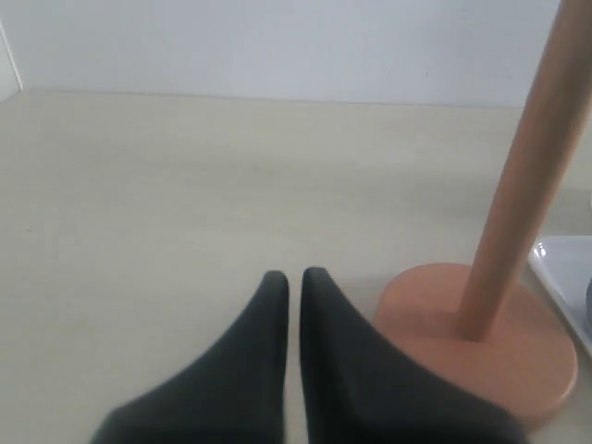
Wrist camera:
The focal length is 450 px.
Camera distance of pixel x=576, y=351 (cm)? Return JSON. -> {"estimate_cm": 31.4}
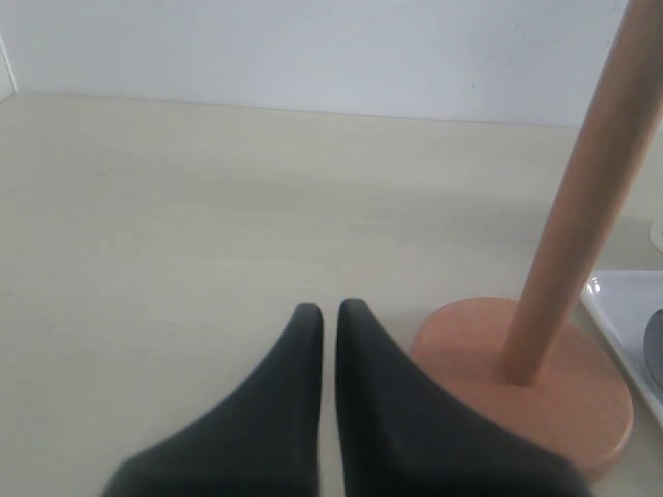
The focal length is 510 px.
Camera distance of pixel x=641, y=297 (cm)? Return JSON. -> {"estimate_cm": 39.8}
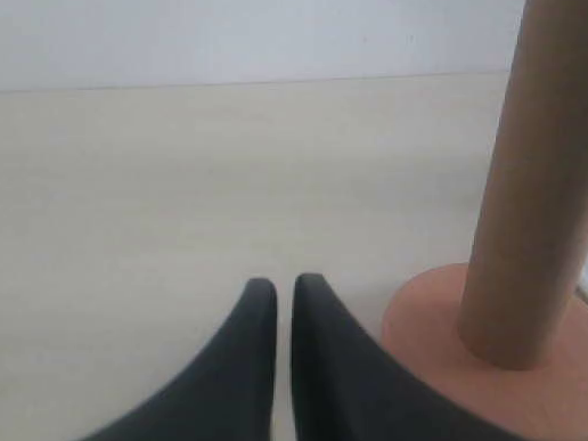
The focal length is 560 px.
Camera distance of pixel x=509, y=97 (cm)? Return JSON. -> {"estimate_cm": 22.2}
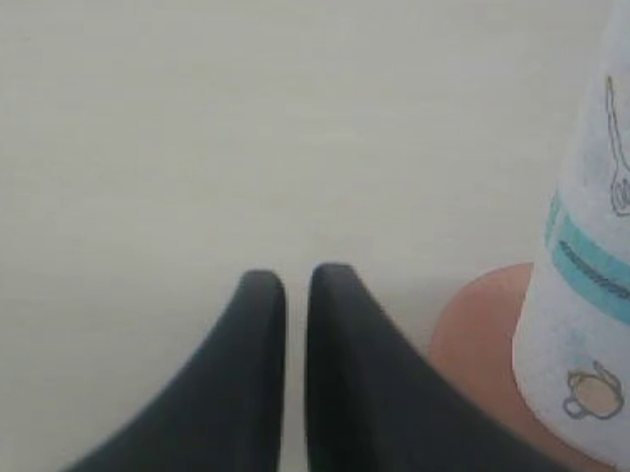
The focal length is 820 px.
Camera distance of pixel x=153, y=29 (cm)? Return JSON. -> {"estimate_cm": 55.9}
